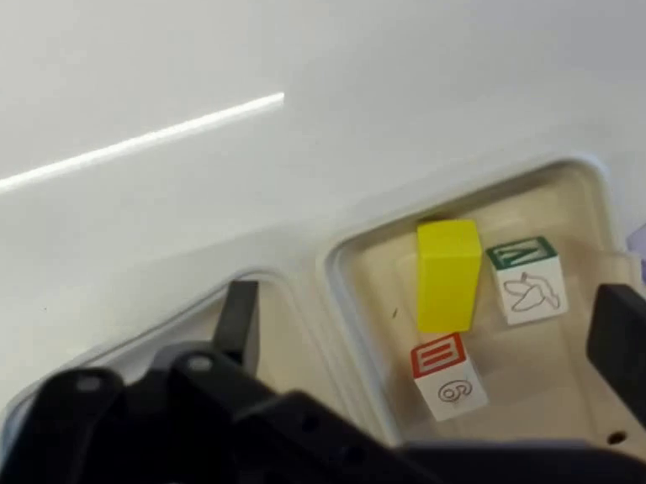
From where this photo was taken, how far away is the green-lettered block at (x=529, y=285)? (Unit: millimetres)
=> The depth is 303 mm.
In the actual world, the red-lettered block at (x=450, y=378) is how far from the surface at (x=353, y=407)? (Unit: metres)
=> About 0.056 m.
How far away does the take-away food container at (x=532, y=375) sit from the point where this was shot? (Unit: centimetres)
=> About 36.0 cm.
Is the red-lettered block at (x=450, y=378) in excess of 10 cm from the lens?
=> Yes.
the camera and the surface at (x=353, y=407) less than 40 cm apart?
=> Yes.
